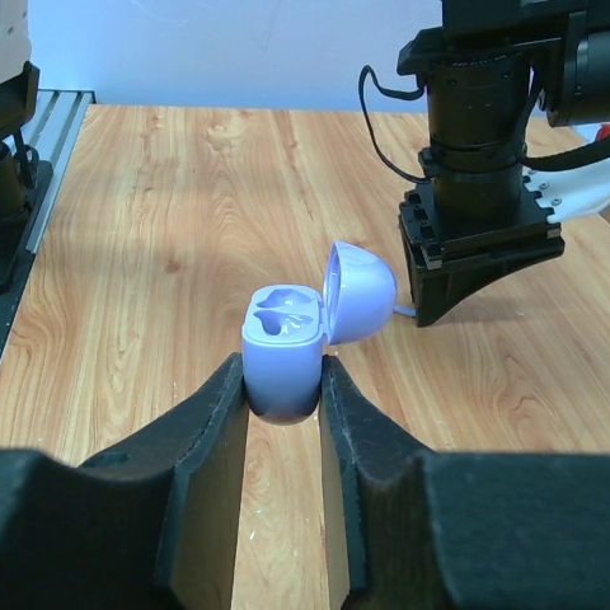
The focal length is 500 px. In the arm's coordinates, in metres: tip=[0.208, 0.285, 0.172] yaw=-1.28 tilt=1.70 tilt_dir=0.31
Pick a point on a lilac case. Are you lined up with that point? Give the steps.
Lilac case: at (289, 324)
Spot straight below the gripper: (284, 366)
Gap right in the picture ≈ -0.001 m
Gap up in the picture ≈ -0.007 m (measured in the arm's xy plane; from this camera angle, the point appears above the landing spot)
Picture right, in the arm's axes = (cos(yaw), sin(yaw)) = (cos(-1.28), sin(-1.28)) = (0.287, -0.958)
Picture up, in the arm's axes = (-sin(yaw), cos(yaw)) = (0.958, 0.287)
Move = gap right * picture right + gap up * picture up = -0.001 * (0.287, -0.958) + (-0.007) * (0.958, 0.287) = (-0.007, -0.001) m
New position = tip + move = (0.208, 0.285) + (-0.007, -0.001) = (0.201, 0.284) m
Distance to move = sqrt((-0.007)^2 + (-0.001)^2) = 0.007 m
Lined up (within 0.02 m)? 0.007 < 0.02, so yes
